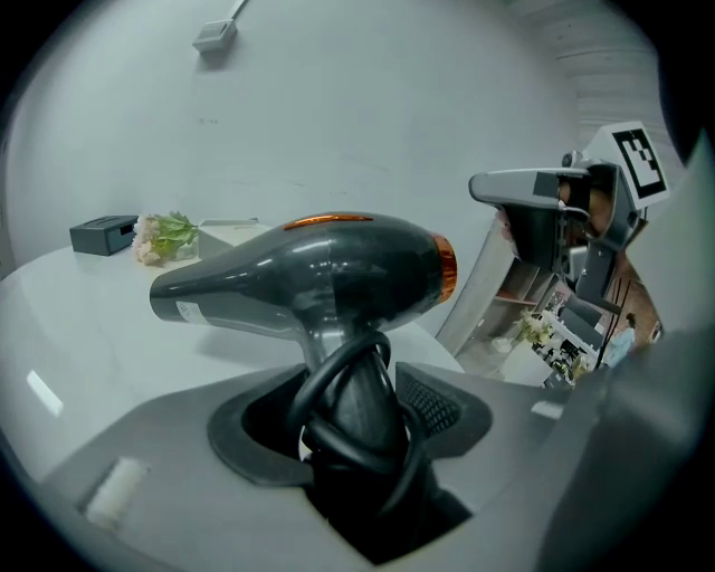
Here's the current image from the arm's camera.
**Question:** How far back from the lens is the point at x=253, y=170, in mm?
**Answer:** Its depth is about 320 millimeters.

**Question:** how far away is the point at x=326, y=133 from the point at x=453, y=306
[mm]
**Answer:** Roughly 728 millimeters.

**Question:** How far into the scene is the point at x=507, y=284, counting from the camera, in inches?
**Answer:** 24.7 inches, roughly.

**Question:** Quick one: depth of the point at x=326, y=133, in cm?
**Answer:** It's about 31.8 centimeters away.

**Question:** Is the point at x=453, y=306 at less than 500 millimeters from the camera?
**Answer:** nope

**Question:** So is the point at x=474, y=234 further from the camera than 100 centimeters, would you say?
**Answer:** nope

